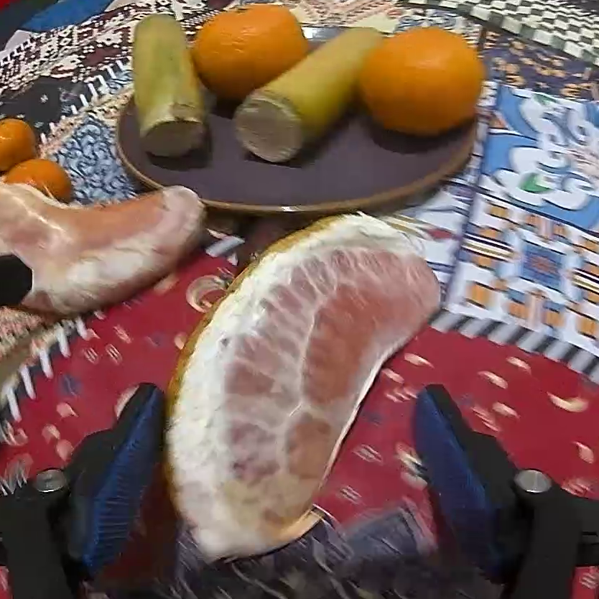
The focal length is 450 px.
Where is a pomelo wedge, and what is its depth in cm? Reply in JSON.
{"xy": [294, 383], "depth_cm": 11.3}
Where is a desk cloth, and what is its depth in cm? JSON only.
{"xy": [517, 383], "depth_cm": 12.5}
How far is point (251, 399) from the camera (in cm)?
10.7
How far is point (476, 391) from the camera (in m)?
0.12
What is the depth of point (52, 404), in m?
0.13
